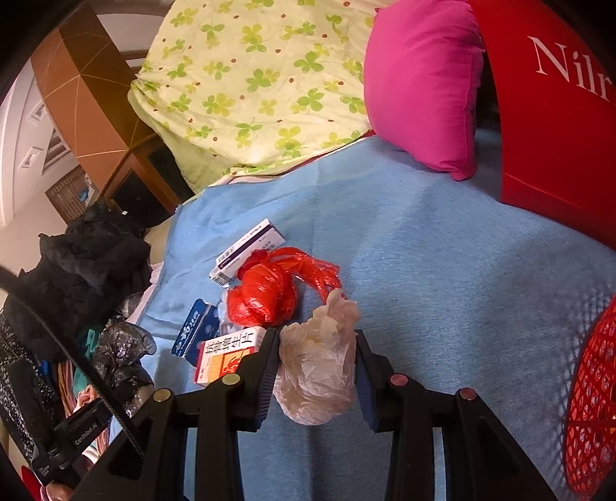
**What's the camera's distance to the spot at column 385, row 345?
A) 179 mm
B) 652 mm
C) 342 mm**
A

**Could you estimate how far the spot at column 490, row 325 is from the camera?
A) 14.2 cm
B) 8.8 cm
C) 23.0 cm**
A

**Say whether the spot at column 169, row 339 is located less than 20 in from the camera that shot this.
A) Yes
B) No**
A

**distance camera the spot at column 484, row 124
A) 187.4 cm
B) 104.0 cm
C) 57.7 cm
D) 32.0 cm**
D

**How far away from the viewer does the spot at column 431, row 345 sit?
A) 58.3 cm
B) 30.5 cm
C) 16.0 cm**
C

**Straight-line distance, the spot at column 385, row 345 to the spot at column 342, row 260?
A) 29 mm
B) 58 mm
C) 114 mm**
C

